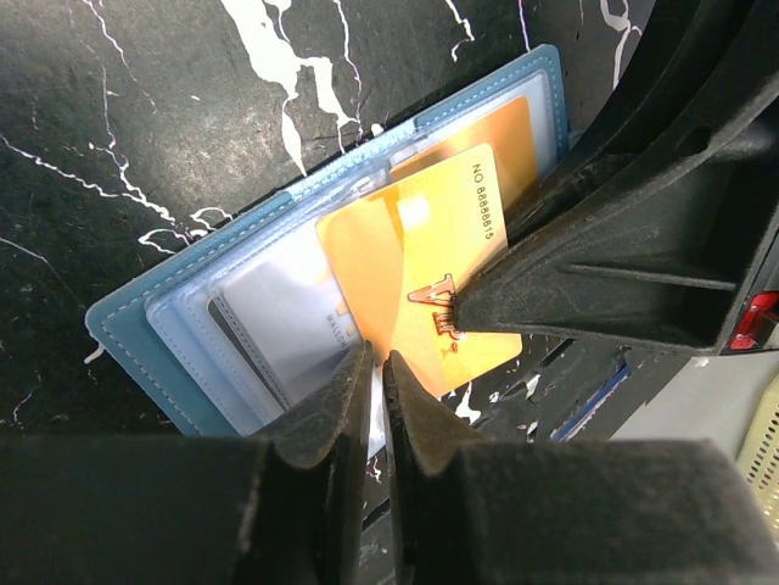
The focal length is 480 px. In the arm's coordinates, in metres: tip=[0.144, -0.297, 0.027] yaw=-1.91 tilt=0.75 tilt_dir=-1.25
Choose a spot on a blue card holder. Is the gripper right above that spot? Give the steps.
Blue card holder: at (152, 323)
Going straight down, the gripper lands at: (349, 337)
Error right in the image ~ -0.059 m
Error up in the image ~ 0.026 m
Image right, in the arm's axes = (cos(yaw), sin(yaw)) = (cos(-1.91), sin(-1.91)) = (-0.333, -0.943)
Image up, in the arm's axes = (-sin(yaw), cos(yaw)) = (0.943, -0.333)
Move = error right * image right + error up * image up = -0.059 * (-0.333, -0.943) + 0.026 * (0.943, -0.333) = (0.044, 0.047) m
New position = tip + move = (0.144, -0.297) + (0.044, 0.047) = (0.188, -0.250) m
Distance to move = sqrt(0.044**2 + 0.047**2) = 0.064 m
Lined up (within 0.02 m)? 0.064 >= 0.02, so no
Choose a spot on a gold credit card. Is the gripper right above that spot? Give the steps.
Gold credit card: at (407, 244)
Going straight down, the gripper lands at: (349, 337)
Error right in the image ~ 0.010 m
Error up in the image ~ 0.035 m
Image right, in the arm's axes = (cos(yaw), sin(yaw)) = (cos(-1.91), sin(-1.91)) = (-0.333, -0.943)
Image up, in the arm's axes = (-sin(yaw), cos(yaw)) = (0.943, -0.333)
Move = error right * image right + error up * image up = 0.010 * (-0.333, -0.943) + 0.035 * (0.943, -0.333) = (0.030, -0.021) m
New position = tip + move = (0.144, -0.297) + (0.030, -0.021) = (0.174, -0.318) m
Distance to move = sqrt(0.030**2 + (-0.021)**2) = 0.037 m
Lined up (within 0.02 m)? 0.037 >= 0.02, so no
